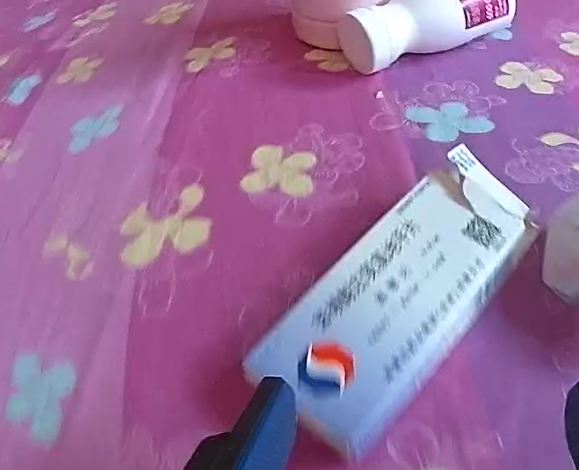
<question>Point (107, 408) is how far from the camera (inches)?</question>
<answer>I'd estimate 7.1 inches.</answer>
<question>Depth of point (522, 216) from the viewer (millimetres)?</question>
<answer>Point (522, 216) sits about 188 millimetres away.</answer>
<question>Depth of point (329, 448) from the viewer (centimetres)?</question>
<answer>Estimated at 15.9 centimetres.</answer>
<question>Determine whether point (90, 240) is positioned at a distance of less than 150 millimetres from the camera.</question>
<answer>no</answer>
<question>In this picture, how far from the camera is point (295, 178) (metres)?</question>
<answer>Estimated at 0.244 metres.</answer>
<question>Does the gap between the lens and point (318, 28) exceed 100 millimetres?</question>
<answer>yes</answer>
